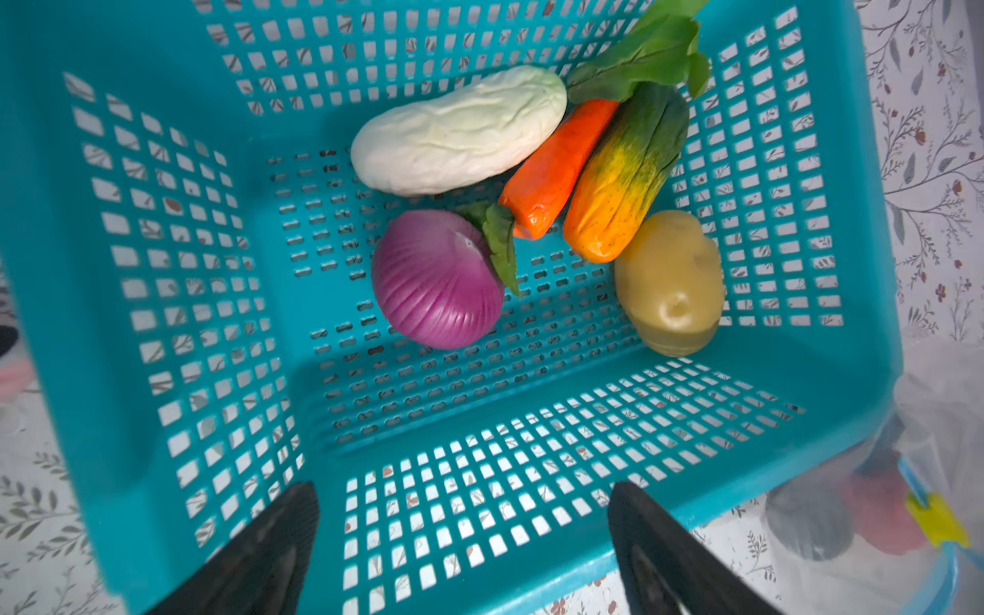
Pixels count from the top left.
Someone wants to drag the teal basket at (192, 223) to the purple onion. Do they drag it right or left in the picture? -> right
Which direction, right or left, would a robot push the green leaf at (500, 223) to get it to the teal basket at (192, 223)? -> left
Is the purple onion too wide for fingers limited to a 9 centimeters opening? Yes or no? -> no
Is the carrot under 5 centimeters across? Yes or no? -> yes
Across the image, toward the white vegetable, which way does the teal basket at (192, 223) need to go? Left or right? -> right
